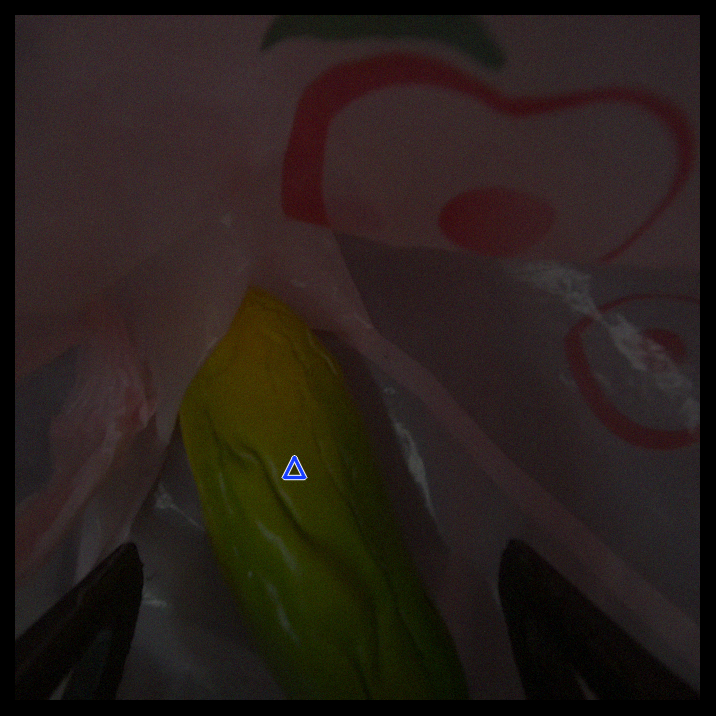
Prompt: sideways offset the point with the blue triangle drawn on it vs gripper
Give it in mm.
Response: left by 4 mm

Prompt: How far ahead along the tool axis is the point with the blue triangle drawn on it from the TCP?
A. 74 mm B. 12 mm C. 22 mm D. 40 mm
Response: B

